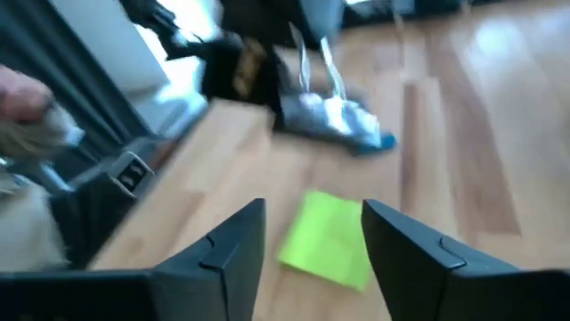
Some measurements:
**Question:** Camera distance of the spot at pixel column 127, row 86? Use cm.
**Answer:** approx. 286.4cm

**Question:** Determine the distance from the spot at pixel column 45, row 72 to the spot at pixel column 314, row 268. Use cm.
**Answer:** approx. 204.7cm

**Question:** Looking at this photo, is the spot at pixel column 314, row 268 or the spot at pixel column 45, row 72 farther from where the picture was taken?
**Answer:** the spot at pixel column 45, row 72

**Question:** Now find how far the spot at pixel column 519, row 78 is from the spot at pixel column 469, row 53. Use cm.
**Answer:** approx. 8.5cm

